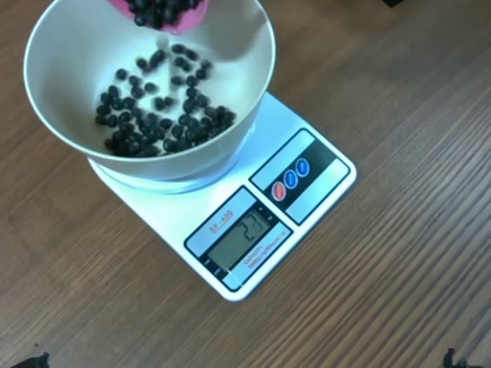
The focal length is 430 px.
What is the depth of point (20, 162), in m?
0.37
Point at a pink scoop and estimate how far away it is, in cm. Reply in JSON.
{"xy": [191, 17], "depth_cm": 26.4}
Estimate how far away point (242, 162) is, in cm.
34.4
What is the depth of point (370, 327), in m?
0.33
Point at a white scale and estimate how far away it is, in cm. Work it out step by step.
Position in the image: (231, 214)
Edges: (162, 236), (287, 107)
Apparent size = sqrt((287 - 162)^2 + (236 - 107)^2) = 180 px
True size ≈ 15.0 cm
Distance from the camera = focal length * true size / apparent size = 430 * 15.0 / 180 = 35.8 cm
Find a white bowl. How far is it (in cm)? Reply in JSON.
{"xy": [89, 42], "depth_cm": 32.1}
